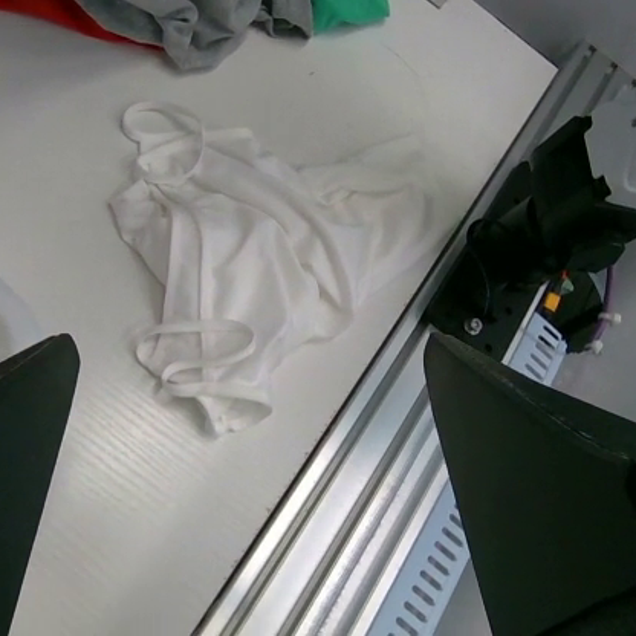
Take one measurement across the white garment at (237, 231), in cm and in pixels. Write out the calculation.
True size: about 22.9 cm
Endpoints: (124, 118), (338, 332)
Size in pixels = sqrt((338 - 124)^2 + (332 - 118)^2) = 303 px
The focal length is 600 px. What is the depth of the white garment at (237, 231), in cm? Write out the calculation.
Depth = focal length * true size / size in pixels = 600 * 22.9 / 303 = 45.3 cm
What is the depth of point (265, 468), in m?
0.397
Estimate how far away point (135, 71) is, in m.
0.479
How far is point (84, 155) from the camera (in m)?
0.442
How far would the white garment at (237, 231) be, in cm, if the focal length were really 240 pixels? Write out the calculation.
Depth = focal length * true size / size in pixels = 240 * 22.9 / 303 = 18.1 cm
